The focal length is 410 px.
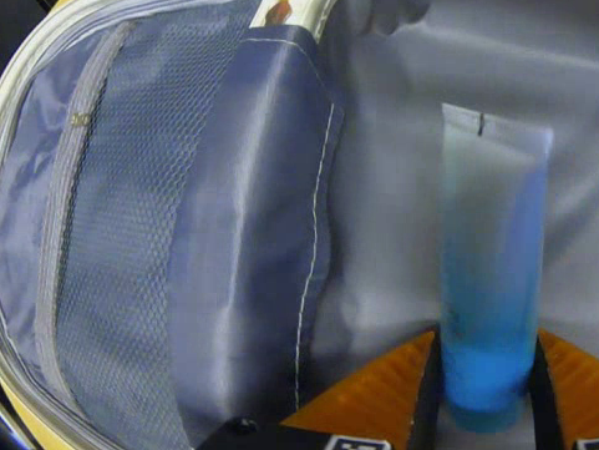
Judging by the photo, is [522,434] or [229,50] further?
[229,50]

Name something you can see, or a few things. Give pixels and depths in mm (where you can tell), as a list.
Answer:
- open suitcase (570, 127): 140 mm
- squeeze tube (492, 249)

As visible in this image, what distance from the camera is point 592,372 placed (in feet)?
0.299

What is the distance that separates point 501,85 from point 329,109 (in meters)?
0.085

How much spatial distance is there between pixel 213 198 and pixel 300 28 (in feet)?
0.222

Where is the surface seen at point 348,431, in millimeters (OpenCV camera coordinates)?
(5, 60, 90)

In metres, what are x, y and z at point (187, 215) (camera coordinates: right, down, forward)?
(-0.035, -0.002, 0.120)

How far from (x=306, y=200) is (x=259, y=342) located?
5.3 centimetres

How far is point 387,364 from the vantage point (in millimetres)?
127

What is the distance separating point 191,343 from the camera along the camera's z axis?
11.3 cm

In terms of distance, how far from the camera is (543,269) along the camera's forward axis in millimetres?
141

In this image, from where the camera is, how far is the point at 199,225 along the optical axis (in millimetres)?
118

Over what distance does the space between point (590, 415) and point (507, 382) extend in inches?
1.74

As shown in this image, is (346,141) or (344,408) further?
(346,141)

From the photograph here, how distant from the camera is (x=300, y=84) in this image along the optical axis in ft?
0.405

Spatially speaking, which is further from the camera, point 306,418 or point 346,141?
point 346,141

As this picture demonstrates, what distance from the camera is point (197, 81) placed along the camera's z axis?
16.4 centimetres

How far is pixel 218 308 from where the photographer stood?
11.2 cm
